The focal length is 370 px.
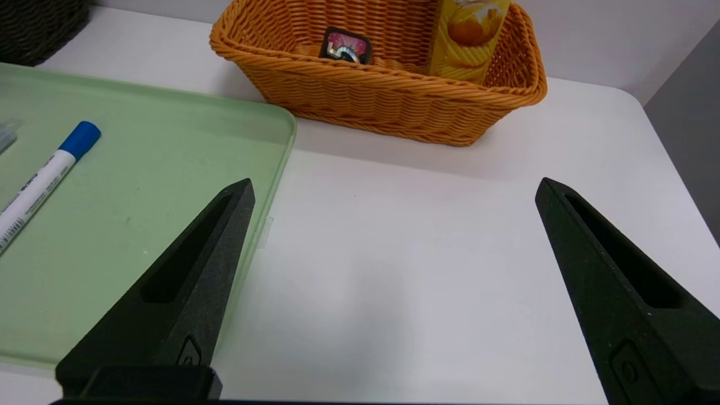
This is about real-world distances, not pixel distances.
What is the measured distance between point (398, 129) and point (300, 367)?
239 mm

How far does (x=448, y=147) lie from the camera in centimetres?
38.4

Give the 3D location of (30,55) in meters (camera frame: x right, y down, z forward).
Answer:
(-0.354, -0.158, 0.398)

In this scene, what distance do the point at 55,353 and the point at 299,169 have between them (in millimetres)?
217

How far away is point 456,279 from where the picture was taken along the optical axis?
28.9 cm

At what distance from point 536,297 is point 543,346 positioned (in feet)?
0.124

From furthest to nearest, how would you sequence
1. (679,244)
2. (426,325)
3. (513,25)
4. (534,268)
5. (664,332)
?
(513,25)
(679,244)
(534,268)
(426,325)
(664,332)

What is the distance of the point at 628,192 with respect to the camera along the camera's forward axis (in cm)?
36.7

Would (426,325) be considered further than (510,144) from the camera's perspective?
No

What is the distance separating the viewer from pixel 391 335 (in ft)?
0.841

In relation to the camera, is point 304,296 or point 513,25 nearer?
point 304,296

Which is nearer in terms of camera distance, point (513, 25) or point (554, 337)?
point (554, 337)

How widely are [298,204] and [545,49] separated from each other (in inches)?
14.66

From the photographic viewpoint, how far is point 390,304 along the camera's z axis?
27.0 cm

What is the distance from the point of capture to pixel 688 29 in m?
0.427

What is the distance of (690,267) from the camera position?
1.034 feet

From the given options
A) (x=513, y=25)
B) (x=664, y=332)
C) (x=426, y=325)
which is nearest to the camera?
(x=664, y=332)

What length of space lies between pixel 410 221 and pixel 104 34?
1.465 feet

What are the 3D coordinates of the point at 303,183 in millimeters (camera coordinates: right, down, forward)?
(-51, -17, 336)

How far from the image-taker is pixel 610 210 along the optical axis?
0.349 meters

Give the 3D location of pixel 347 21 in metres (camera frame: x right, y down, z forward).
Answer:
(-0.015, -0.217, 0.446)

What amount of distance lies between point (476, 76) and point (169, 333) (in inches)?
15.19

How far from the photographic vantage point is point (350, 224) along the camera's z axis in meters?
0.312
